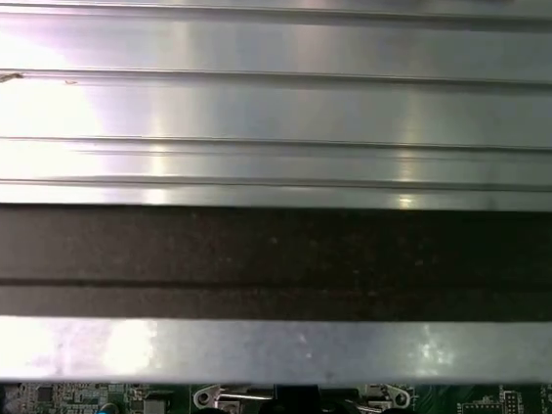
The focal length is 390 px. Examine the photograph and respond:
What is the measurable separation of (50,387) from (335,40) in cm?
24.0

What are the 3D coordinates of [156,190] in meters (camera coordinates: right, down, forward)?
(-0.070, -0.010, 0.225)

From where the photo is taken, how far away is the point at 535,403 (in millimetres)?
187

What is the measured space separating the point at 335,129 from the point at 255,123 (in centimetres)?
4.7

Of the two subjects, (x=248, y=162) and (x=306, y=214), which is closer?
(x=306, y=214)

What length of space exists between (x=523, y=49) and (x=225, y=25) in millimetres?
180

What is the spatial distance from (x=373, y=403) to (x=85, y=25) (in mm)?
259

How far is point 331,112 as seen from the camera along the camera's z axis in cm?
23.1

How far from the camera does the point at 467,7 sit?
23.9cm

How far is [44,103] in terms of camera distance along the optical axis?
0.733 feet

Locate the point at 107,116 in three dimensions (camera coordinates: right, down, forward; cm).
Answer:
(-9.9, -5.3, 22.5)

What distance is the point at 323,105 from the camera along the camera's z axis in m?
0.231

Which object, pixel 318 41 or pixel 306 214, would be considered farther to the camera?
pixel 318 41

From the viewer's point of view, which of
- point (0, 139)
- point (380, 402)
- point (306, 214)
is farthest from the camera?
point (0, 139)

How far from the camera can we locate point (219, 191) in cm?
22.7

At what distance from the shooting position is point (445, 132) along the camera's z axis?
234 millimetres

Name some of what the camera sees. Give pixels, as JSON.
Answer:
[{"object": "case wall", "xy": [267, 252]}]

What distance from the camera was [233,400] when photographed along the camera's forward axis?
0.177 meters
